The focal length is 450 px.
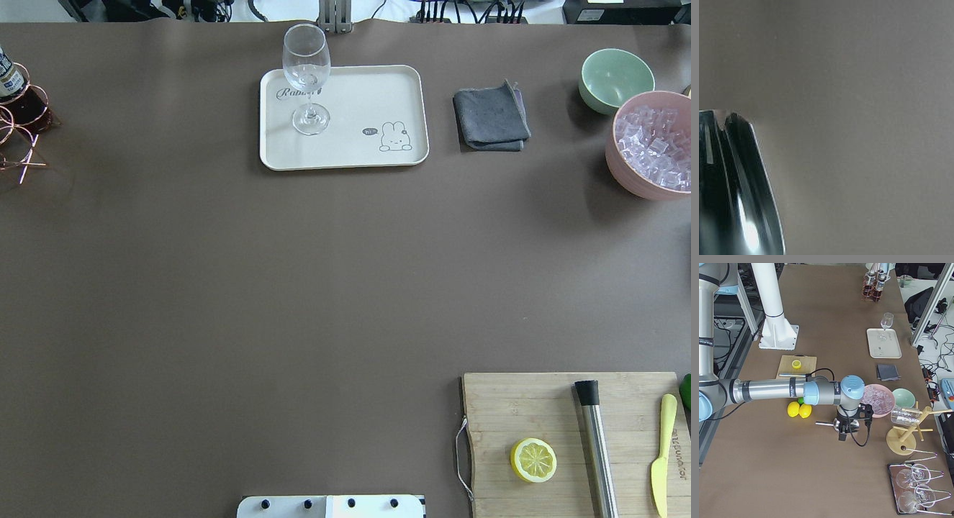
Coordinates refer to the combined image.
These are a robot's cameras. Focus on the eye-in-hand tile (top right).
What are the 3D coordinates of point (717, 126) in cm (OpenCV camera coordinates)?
(-7.5, -0.1, 31.2)

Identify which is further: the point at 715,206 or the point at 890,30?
the point at 890,30

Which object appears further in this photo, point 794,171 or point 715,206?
point 794,171

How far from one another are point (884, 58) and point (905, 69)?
1.7 centimetres

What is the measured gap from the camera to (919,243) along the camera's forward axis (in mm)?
323

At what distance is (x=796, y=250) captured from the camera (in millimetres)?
322

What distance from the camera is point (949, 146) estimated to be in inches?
12.75

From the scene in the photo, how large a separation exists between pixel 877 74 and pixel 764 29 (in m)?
0.09

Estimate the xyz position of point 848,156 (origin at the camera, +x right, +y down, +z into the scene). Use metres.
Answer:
(0.016, 0.021, 0.322)

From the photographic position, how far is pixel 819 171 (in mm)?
322

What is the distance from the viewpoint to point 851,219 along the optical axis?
12.69 inches

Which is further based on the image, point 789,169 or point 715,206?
point 789,169

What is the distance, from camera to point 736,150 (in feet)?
1.01

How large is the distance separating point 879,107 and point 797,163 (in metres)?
0.07

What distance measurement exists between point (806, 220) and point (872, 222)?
48mm

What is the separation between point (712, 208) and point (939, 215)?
0.16 meters

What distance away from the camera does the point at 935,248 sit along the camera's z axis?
1.061ft

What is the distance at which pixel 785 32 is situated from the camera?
12.65 inches

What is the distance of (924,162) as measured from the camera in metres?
0.32

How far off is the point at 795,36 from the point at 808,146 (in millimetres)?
79

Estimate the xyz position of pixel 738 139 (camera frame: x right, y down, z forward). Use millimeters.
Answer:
(-60, 8, 310)
